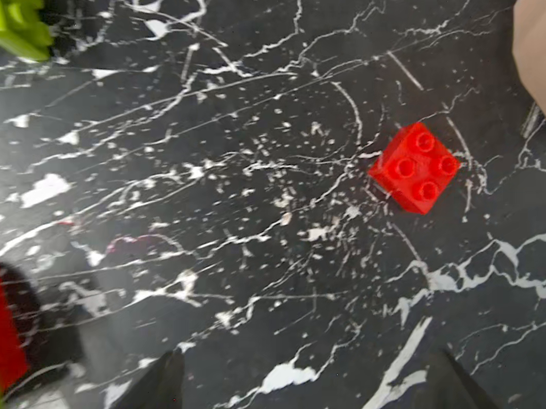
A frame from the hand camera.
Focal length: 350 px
Prompt: What forward advance puts the fingertips level with the red lego brick at pixel <416, 168>? Roughly is fine.
Response: 0.09 metres.

Prompt: How should I move, left or right, to get my gripper in line with the red lego brick at pixel <416, 168>?
Response: Right.

